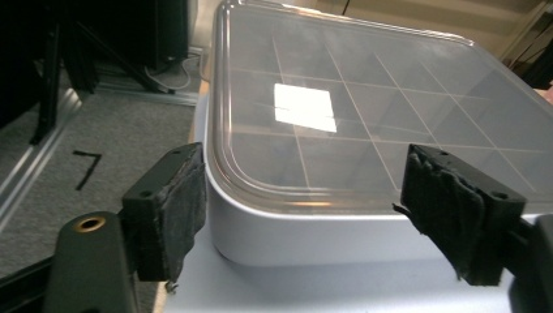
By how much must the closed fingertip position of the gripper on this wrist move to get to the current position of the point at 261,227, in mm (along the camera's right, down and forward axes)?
(-17, 28, 26)

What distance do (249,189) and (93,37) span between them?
130.5 centimetres

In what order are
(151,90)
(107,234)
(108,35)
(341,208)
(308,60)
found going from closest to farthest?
(107,234) < (341,208) < (308,60) < (108,35) < (151,90)

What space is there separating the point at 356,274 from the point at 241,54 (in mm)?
209

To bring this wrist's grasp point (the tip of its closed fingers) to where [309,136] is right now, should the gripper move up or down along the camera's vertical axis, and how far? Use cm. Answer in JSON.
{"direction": "up", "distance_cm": 2.3}

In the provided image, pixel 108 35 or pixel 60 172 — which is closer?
pixel 60 172

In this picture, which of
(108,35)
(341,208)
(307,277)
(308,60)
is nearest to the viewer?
(341,208)

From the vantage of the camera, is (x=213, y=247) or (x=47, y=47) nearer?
(x=213, y=247)

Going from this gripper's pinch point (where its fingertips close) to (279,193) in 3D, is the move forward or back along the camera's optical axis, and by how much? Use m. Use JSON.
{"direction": "forward", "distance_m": 0.024}

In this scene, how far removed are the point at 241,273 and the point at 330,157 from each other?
99 mm

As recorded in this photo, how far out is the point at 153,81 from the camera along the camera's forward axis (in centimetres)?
132.9

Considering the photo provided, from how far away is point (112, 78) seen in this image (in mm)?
1325

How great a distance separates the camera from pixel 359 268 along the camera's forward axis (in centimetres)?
20.6

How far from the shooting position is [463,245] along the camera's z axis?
0.242ft

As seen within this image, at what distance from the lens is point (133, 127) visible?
116.5 centimetres

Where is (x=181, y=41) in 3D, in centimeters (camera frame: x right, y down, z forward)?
(-46.8, -57.3, 139.8)

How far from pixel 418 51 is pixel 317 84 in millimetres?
161

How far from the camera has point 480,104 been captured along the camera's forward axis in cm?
28.7

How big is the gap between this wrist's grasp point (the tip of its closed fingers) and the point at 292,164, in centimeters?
7.6

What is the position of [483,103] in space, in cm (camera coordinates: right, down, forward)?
(21.3, -5.4, 28.9)

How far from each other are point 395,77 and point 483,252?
262mm

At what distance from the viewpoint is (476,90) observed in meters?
0.302

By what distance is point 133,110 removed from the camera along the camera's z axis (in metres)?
1.228

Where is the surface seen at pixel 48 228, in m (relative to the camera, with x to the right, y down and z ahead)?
(-0.674, 0.214, 0.832)

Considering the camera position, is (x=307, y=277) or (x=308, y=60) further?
(x=308, y=60)

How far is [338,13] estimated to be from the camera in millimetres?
1425

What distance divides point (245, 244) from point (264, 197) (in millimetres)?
40
